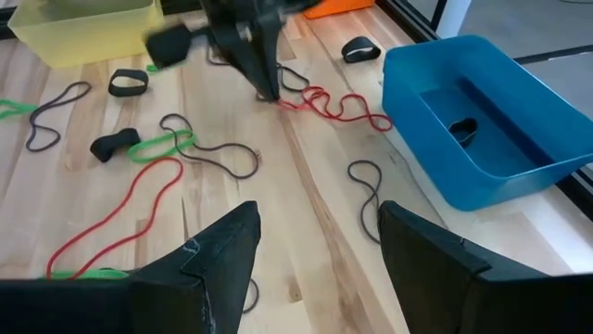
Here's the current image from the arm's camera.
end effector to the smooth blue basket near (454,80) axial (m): 0.300
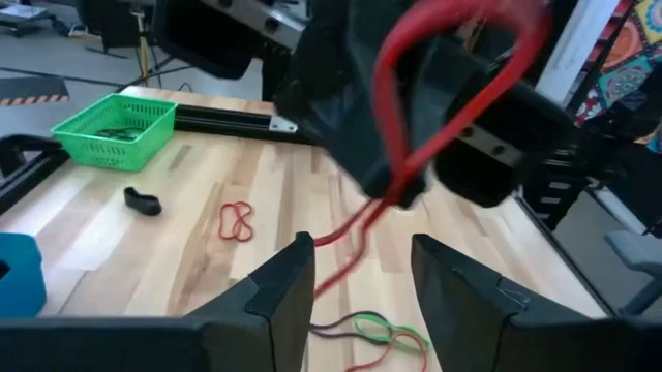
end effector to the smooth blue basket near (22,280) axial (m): 0.131
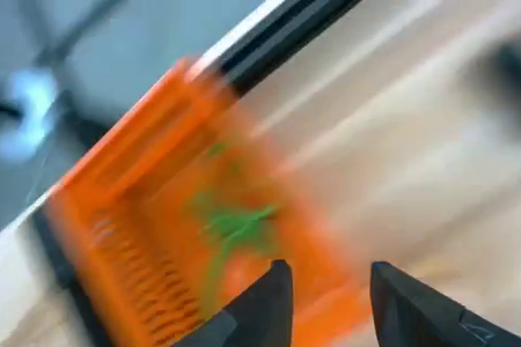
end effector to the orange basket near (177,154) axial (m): 0.135
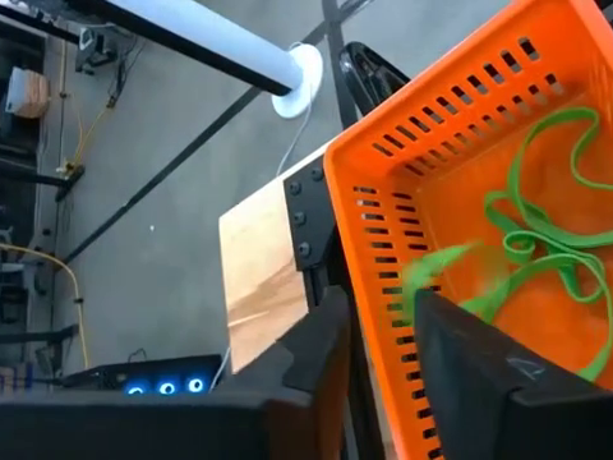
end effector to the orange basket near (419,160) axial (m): 0.102
